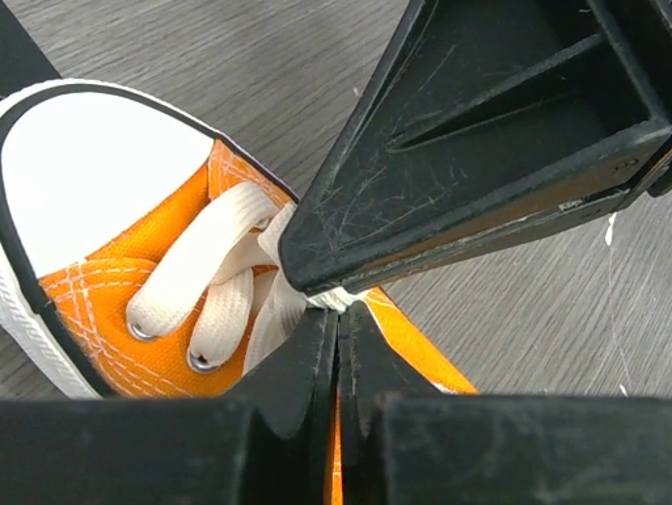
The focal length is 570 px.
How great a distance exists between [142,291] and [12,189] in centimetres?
4.1

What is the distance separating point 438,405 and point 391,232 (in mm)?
84

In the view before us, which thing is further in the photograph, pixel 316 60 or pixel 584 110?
pixel 316 60

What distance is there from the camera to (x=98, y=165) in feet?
0.47

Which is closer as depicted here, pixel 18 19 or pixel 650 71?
pixel 650 71

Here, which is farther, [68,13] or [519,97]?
[68,13]

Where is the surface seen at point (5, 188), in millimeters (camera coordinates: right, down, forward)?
(-78, -15, 134)

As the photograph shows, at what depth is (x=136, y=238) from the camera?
0.464 feet

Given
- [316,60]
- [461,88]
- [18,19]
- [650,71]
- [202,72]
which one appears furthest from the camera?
[316,60]

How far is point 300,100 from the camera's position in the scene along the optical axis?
23.5 cm

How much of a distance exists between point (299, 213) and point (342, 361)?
34 millimetres

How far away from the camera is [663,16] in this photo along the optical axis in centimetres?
9.7

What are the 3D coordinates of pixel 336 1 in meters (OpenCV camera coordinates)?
(0.000, -0.116, 0.260)

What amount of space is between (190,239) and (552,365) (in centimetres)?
19.1

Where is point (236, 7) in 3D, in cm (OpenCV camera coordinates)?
(-4.1, -10.1, 23.2)

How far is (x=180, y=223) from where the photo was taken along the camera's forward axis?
0.15 m

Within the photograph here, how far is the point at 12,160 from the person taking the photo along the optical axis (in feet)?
0.45

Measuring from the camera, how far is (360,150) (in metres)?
0.13

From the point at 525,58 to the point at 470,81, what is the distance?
0.044 feet

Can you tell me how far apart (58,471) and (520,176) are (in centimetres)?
10.5

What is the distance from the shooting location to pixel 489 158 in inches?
4.72

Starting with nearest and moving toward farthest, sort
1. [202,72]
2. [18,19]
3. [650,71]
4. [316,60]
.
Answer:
[650,71]
[18,19]
[202,72]
[316,60]

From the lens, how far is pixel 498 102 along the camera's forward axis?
4.64 inches
